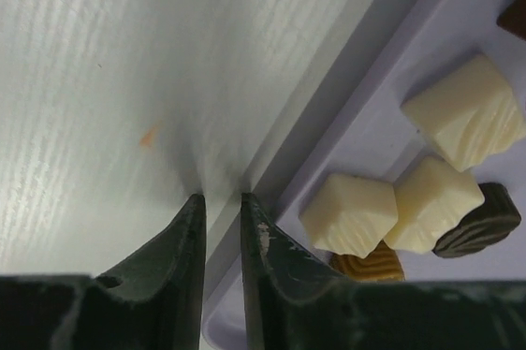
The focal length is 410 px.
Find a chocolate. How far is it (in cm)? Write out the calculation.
Pixel: (488, 225)
Opposite edges: (461, 255), (507, 193)
Apparent size = √((507 - 461)² + (255 - 193)²) = 77 px
Real size ≈ 2.8 cm
Distance = focal length × real size / apparent size = 410 × 2.8 / 77 = 14.9 cm
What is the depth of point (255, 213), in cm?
11.5
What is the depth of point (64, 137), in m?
0.124
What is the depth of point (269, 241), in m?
0.094
